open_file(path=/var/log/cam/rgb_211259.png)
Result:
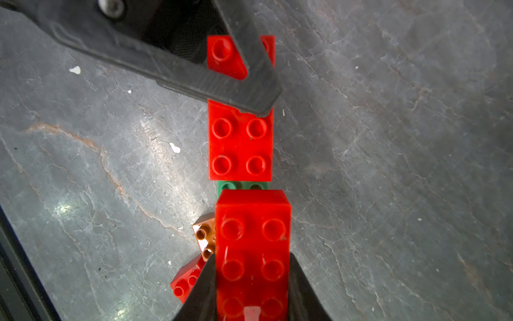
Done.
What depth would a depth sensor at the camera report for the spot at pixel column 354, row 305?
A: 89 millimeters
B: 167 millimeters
B
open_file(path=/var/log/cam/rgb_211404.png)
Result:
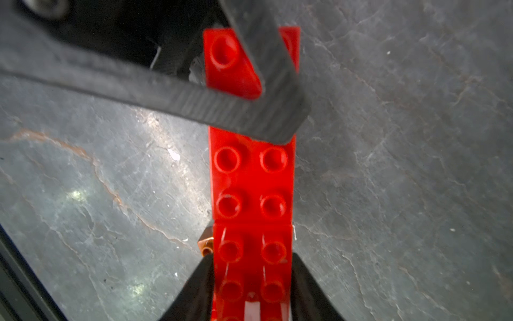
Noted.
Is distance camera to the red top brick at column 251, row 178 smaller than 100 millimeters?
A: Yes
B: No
A
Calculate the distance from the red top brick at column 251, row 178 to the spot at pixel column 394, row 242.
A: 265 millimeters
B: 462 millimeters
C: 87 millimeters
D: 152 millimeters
D
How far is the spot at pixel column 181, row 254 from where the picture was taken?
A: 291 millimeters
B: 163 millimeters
B
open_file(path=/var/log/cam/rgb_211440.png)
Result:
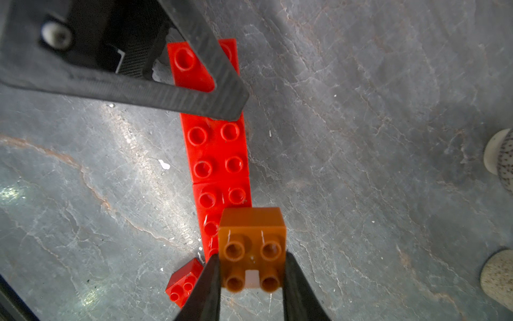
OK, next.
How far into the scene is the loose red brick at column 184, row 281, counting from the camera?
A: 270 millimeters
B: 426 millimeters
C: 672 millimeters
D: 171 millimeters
D
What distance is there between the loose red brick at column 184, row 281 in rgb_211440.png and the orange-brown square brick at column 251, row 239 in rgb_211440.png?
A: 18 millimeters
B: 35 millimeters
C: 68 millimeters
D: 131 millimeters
D
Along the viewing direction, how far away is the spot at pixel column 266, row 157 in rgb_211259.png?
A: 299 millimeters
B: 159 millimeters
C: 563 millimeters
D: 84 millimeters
D
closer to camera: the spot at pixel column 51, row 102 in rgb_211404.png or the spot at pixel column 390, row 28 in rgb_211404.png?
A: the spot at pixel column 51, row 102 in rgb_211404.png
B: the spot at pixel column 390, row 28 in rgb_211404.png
B
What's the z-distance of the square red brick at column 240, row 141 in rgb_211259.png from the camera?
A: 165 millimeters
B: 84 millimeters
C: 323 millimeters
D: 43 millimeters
B
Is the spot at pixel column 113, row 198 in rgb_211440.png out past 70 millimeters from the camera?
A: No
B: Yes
B
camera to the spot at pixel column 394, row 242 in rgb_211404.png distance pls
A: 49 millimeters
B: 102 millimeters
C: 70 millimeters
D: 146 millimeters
D
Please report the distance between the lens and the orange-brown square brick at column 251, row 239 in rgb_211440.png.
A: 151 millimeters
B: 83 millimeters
B
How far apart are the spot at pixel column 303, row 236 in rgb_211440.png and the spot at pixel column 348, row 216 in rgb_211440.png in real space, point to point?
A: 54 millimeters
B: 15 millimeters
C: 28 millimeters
A
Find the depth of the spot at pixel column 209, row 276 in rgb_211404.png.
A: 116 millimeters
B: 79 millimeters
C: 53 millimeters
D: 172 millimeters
B
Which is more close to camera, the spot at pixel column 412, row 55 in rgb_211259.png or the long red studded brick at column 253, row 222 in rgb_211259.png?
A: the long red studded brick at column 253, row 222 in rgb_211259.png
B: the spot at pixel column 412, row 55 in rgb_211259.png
A
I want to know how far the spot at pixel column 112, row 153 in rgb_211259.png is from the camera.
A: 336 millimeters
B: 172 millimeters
B
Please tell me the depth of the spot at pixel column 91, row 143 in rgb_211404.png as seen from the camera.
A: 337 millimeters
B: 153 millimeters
B
